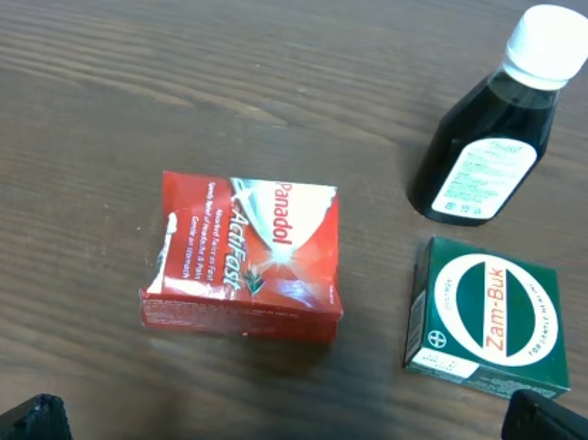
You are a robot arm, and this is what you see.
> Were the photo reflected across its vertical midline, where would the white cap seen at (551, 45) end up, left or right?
left
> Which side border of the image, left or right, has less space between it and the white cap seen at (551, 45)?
right
